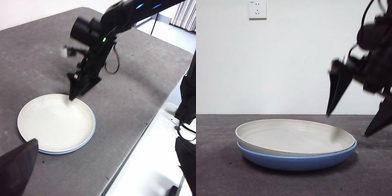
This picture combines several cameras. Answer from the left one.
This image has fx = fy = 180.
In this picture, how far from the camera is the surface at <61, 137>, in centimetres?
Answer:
About 51.2 centimetres.
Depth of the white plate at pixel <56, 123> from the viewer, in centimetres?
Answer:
About 54.5 centimetres.
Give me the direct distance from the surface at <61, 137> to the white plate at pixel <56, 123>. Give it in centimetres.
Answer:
About 5.4 centimetres.
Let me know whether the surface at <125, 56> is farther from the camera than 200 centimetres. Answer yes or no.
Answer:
No.
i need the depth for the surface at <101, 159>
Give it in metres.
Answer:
About 0.484 metres.
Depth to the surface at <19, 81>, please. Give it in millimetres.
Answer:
About 655 millimetres.
